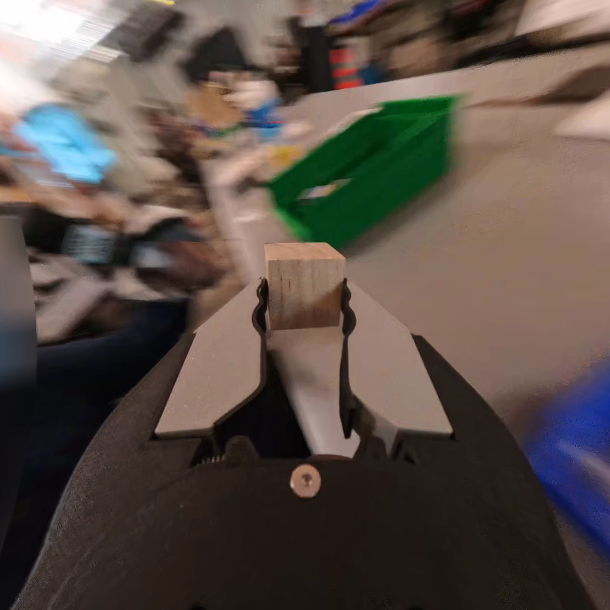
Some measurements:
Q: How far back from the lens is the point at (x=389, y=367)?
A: roughly 8 centimetres
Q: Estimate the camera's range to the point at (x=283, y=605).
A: roughly 4 centimetres
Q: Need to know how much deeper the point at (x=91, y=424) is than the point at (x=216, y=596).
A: roughly 30 centimetres
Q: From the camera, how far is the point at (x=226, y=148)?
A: roughly 175 centimetres
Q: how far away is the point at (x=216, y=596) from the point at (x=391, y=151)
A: roughly 44 centimetres
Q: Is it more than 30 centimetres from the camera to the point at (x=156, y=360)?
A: yep
